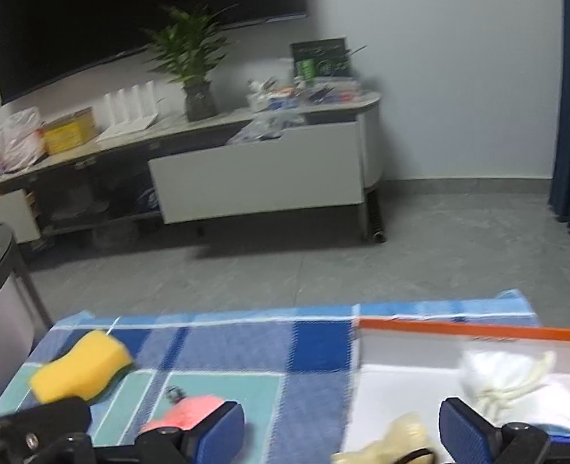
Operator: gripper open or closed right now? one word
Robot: Open
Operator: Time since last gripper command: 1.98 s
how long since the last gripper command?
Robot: The last gripper command was 1.98 s ago.
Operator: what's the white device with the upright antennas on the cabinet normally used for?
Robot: It's a router, normally used to provide Wi-Fi.
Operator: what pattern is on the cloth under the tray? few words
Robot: blue, teal and white plaid
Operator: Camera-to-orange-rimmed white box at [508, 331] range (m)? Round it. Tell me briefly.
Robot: 0.3 metres or so.
